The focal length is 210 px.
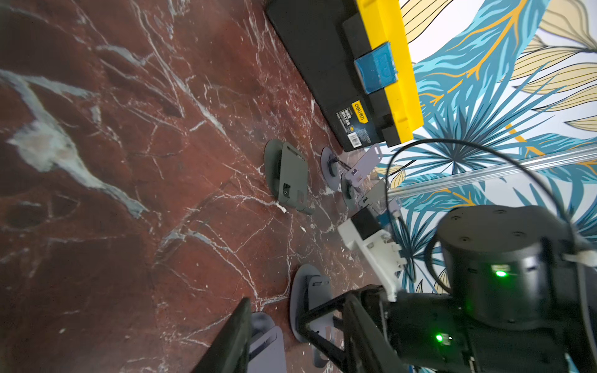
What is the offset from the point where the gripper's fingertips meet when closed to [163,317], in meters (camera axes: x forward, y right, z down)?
(0.042, -0.088, 0.031)

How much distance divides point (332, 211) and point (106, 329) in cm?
33.7

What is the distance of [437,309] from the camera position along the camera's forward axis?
181 mm

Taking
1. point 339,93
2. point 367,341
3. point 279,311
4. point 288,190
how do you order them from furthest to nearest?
point 339,93 → point 288,190 → point 279,311 → point 367,341

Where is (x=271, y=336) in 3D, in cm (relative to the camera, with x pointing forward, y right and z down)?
(18.9, -2.3, 12.7)

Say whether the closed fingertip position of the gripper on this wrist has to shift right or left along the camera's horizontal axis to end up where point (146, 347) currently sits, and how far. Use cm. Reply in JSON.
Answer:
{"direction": "left", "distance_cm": 9.2}

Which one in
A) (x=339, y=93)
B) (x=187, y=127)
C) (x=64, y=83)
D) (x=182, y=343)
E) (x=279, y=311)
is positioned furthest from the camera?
(x=339, y=93)

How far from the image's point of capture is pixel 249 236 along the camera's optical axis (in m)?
0.21

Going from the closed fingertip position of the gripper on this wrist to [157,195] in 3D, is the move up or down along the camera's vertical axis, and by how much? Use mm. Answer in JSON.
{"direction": "up", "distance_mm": 44}

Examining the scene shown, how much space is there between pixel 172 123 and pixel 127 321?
0.13 meters

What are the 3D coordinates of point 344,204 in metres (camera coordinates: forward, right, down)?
(0.461, 0.102, 0.038)

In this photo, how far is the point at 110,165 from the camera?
13.1cm

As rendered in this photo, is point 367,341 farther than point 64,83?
No

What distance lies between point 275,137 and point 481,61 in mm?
578

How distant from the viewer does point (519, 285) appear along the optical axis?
12.6 centimetres

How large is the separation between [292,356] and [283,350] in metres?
0.05

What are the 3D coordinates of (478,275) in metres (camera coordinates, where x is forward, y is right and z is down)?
(0.137, 0.119, 0.055)

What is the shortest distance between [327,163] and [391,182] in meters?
0.62

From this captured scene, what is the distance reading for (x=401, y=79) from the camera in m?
0.37

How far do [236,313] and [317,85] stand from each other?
40.9 centimetres

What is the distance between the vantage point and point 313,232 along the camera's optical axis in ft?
1.06

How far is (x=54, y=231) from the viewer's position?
106mm

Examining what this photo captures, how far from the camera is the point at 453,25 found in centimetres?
46.3

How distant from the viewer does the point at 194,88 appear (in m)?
0.20

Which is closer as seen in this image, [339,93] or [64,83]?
[64,83]

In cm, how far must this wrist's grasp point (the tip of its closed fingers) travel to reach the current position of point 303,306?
18.6

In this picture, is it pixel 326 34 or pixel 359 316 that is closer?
pixel 359 316
